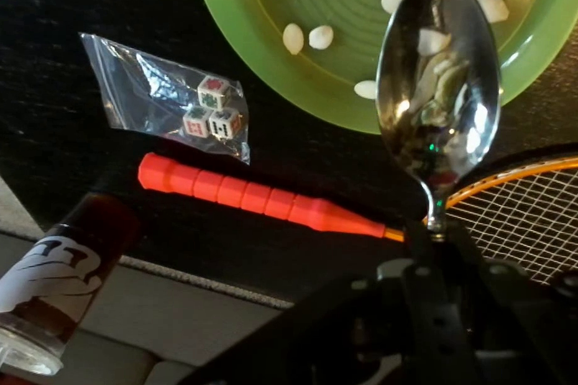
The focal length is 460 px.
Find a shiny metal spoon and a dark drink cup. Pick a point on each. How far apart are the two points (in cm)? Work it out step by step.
Shiny metal spoon: at (441, 151), depth ≈ 15.6 cm
Dark drink cup: at (47, 281), depth ≈ 36.6 cm
Difference across the image ≈ 28.8 cm
Depth difference = 36.6 − 15.6 = 21.0 cm
Straight-line distance = √(difference across the image² + depth difference²) = √(28.8² + 21.0²) = 35.6 cm
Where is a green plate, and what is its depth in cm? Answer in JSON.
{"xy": [321, 106], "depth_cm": 28.2}
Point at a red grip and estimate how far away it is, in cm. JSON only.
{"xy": [233, 192], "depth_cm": 35.7}
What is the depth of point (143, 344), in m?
1.17
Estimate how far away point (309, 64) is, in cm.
27.4
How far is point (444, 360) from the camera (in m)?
0.09
